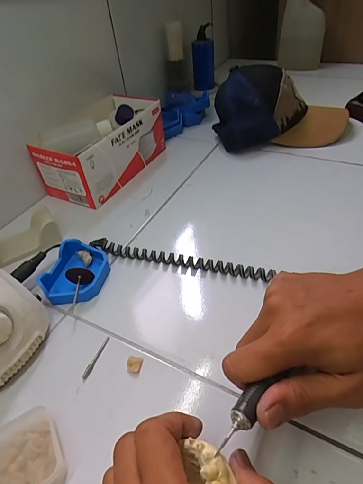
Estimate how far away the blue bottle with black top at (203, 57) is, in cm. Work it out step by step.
Edges: (202, 24), (203, 91)
True size ≈ 15.5 cm
Apparent size = √((203 − 202)² + (91 − 24)²) = 67 px
Focal length ≈ 320 px
Depth = focal length × true size / apparent size = 320 × 15.5 / 67 = 74.0 cm
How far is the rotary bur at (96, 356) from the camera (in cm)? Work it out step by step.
Edges: (109, 338), (82, 379)
True size ≈ 4.6 cm
Apparent size = √((109 − 82)² + (379 − 338)²) = 49 px
Depth = focal length × true size / apparent size = 320 × 4.6 / 49 = 30.0 cm
